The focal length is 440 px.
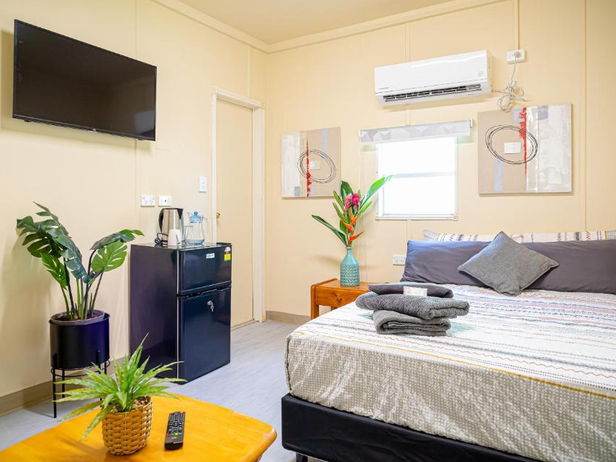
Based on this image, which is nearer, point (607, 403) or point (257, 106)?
point (607, 403)

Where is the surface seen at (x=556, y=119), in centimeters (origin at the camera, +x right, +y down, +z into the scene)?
(188, -85, 334)

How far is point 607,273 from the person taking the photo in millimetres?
2808

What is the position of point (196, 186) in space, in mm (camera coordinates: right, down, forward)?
(-976, -389, 3829)

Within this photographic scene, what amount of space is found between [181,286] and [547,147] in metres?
2.89

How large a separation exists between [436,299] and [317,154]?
2.61 m

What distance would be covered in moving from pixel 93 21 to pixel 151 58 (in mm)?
502

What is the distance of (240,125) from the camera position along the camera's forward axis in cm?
444

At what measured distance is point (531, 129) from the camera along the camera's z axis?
342 cm

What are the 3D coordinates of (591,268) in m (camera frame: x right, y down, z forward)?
(1.82, 0.24, 2.85)

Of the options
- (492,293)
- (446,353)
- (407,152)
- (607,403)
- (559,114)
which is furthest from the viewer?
(407,152)

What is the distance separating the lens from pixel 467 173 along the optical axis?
3.69 metres

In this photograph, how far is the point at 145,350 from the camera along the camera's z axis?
10.3ft

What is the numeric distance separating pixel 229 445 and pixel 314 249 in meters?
3.12

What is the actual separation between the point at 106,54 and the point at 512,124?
3.05 meters

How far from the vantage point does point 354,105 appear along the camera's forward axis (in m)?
4.20

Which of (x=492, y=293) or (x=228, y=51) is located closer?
(x=492, y=293)

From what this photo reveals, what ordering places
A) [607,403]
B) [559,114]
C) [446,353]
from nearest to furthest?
[607,403] → [446,353] → [559,114]

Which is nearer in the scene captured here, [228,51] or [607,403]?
[607,403]

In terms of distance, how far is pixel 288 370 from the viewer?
2007 mm

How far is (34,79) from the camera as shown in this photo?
2551mm

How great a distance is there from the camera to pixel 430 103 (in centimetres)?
382

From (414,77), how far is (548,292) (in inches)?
79.1
